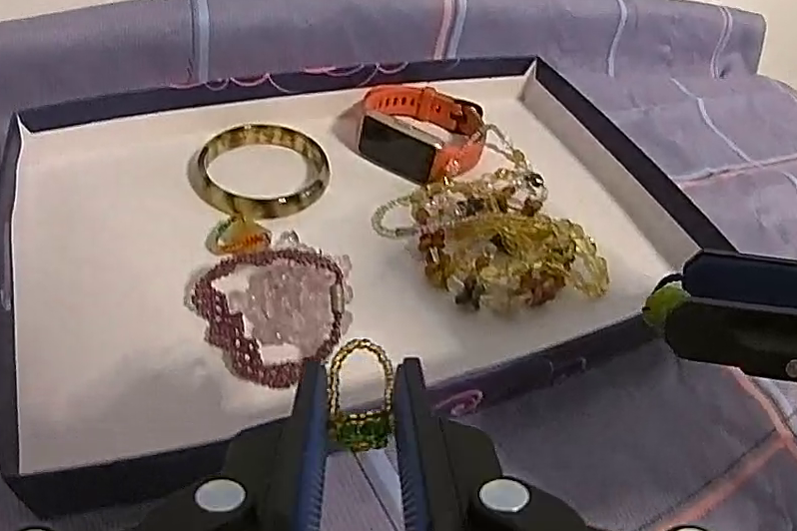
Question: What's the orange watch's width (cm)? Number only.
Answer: 6.1

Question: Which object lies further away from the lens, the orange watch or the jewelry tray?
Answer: orange watch

